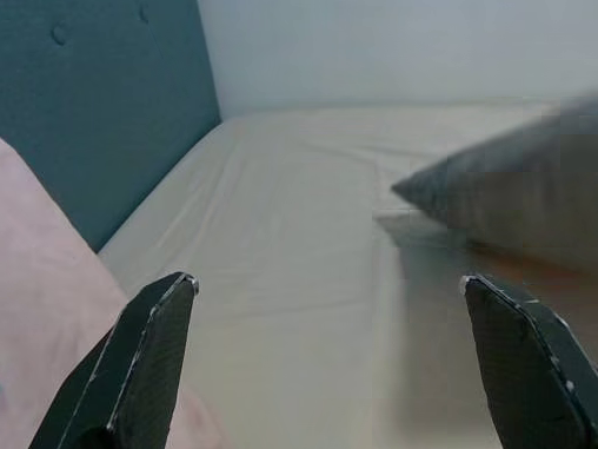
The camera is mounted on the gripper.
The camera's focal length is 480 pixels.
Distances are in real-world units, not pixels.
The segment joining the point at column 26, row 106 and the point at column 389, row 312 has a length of 0.448 metres.
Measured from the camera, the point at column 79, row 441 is 0.064 metres away.
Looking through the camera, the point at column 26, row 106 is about 0.525 metres away.
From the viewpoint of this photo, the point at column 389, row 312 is 0.472 metres away.
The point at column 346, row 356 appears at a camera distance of 0.433 metres.
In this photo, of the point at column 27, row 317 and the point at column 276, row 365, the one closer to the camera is the point at column 27, row 317.
